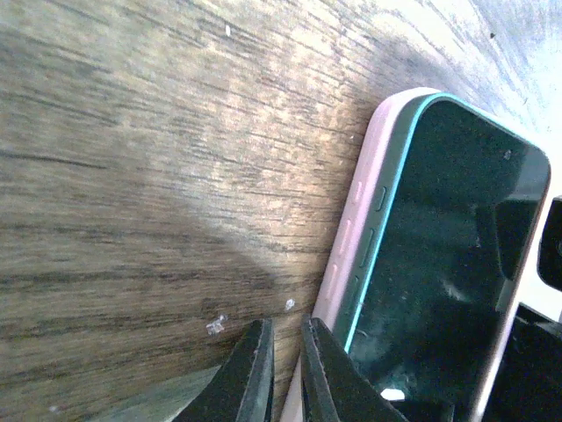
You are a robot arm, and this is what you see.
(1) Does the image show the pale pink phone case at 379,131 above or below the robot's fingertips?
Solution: above
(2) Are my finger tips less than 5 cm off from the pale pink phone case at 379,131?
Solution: nope
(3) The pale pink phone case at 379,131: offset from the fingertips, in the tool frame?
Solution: right: 2.8 cm, up: 5.1 cm, forward: 3.1 cm
